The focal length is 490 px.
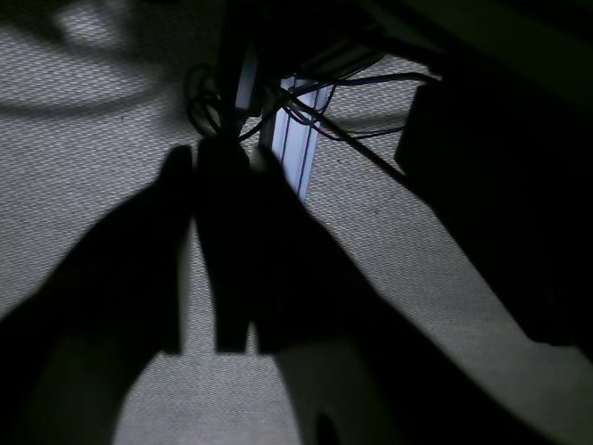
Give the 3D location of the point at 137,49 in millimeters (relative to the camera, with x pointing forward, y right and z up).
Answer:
(348, -119, 130)

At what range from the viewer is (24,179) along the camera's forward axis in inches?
15.22

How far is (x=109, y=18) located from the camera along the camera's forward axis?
332 mm

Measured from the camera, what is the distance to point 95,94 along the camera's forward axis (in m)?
0.36

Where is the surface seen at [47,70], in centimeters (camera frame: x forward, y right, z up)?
(34.2, -18.9, 11.6)

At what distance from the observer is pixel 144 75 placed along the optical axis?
358 mm

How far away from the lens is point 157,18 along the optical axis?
33.9cm

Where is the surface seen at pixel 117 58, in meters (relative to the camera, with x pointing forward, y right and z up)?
(0.348, -0.135, 0.124)

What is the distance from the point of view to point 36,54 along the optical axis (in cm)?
33.4

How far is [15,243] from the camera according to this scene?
1.372 ft

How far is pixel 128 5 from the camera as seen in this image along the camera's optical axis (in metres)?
0.33

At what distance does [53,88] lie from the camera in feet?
1.15

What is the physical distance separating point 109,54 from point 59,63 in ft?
0.13
